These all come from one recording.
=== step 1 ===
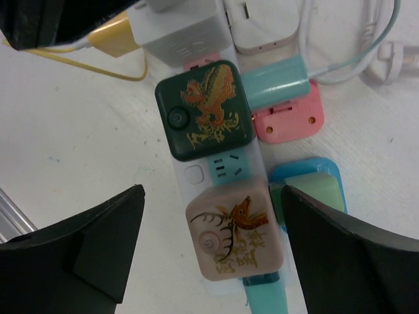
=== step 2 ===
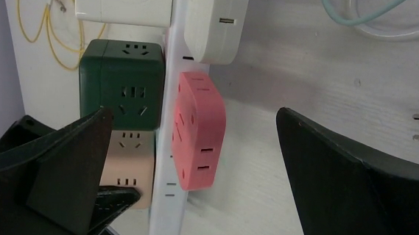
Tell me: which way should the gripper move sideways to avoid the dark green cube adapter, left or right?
Right.
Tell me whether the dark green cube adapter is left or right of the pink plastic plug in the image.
Left.
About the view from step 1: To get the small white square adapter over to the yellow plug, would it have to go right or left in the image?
Left.
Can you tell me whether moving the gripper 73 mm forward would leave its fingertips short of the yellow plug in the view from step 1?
Yes.
